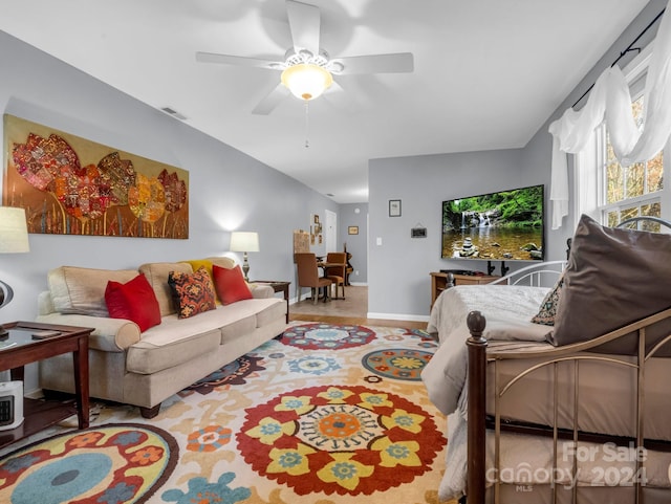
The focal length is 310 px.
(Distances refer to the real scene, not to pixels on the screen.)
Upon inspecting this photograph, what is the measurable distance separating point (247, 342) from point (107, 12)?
2.55 m

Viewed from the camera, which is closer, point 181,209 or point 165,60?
point 165,60

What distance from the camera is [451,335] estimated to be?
1.37 metres

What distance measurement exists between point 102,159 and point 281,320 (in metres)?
2.24

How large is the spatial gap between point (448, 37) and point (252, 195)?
344 cm

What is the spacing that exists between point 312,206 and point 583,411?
676 centimetres

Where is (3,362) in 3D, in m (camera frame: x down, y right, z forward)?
(0.53, -1.60, 1.51)

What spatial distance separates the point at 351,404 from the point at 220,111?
2.98m

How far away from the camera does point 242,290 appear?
3447 millimetres

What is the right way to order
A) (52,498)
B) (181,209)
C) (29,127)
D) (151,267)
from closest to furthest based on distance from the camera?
(52,498) < (29,127) < (151,267) < (181,209)

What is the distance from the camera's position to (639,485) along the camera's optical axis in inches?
34.3

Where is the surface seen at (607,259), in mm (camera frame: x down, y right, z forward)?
(21, 778, 896)

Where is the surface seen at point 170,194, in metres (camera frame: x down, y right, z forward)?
(-0.61, -1.75, 3.32)

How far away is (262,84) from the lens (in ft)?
8.80

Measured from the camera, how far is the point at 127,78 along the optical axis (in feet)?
8.44

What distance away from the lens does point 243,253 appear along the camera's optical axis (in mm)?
4574

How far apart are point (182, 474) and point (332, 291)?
6.47 metres

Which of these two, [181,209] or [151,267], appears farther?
[181,209]

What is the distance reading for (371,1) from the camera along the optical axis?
5.87 feet

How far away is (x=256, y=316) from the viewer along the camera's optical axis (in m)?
2.96

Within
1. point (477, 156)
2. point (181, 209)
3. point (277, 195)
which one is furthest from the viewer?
point (277, 195)

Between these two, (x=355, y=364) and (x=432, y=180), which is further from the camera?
(x=432, y=180)

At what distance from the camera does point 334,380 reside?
8.22 feet
